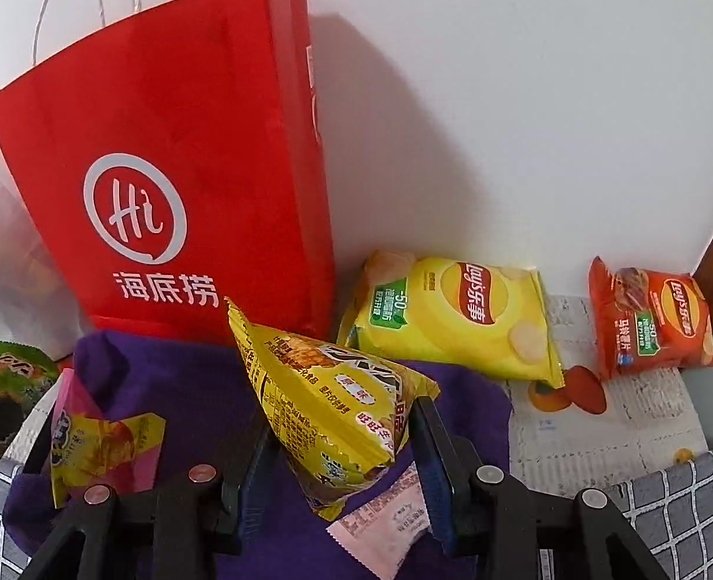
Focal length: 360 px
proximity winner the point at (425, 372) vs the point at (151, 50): The point at (151, 50).
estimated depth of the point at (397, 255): 12.4 inches.
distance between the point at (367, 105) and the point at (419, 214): 4.1 inches.
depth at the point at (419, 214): 12.1 inches.
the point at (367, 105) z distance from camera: 9.7 inches.
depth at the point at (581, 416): 9.7 inches.
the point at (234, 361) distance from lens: 10.3 inches.
